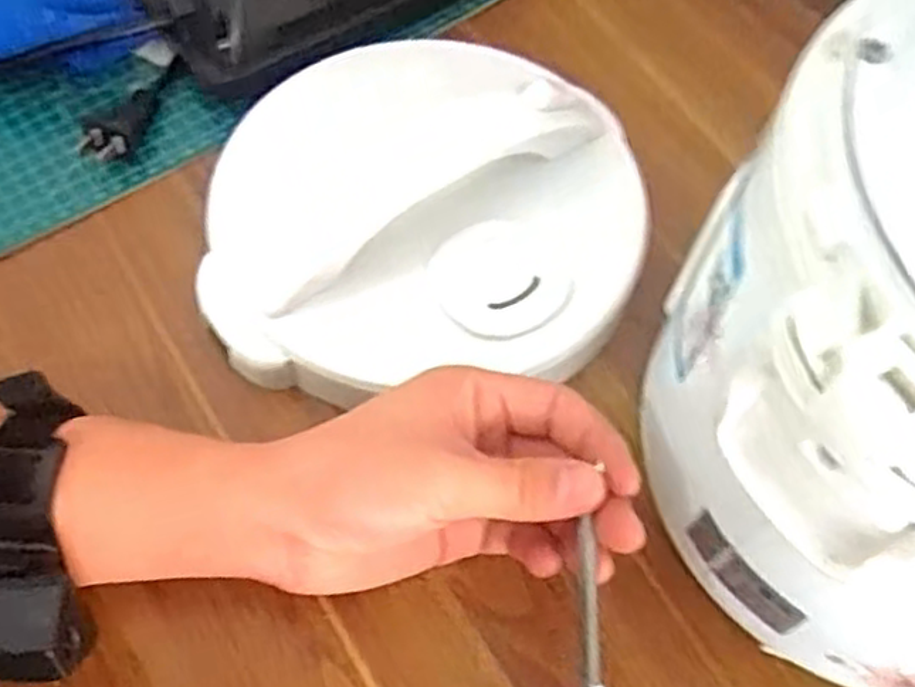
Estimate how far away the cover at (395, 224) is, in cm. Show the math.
Edge pixels: (203, 224), (649, 224)
True size: about 20.6 cm
Size in pixels = 649 - 203 = 446 px
Focal length: about 900 px
Depth = focal length * true size / size in pixels = 900 * 20.6 / 446 = 41.6 cm
